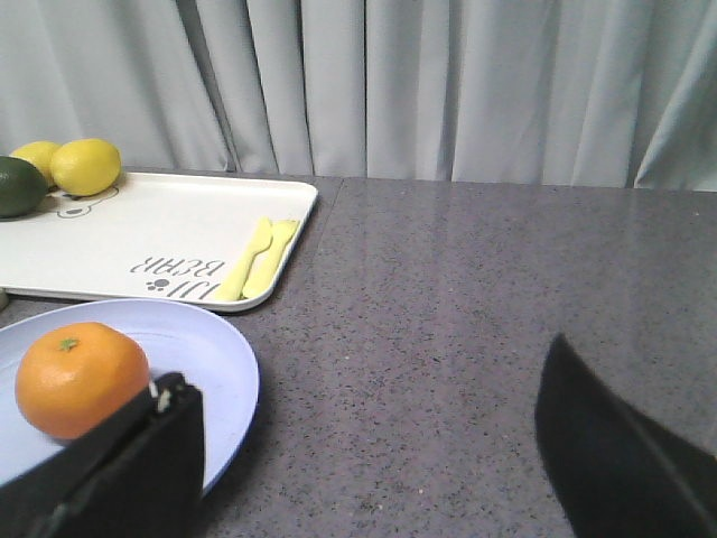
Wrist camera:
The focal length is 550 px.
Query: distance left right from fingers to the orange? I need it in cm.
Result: 16.5 centimetres left.
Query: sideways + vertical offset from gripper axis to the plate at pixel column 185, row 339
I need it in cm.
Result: 13.4 centimetres left, 13.5 centimetres down.
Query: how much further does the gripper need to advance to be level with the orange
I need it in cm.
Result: 18.2 centimetres.
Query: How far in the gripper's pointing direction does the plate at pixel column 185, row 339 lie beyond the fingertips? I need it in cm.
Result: 27.2 centimetres.
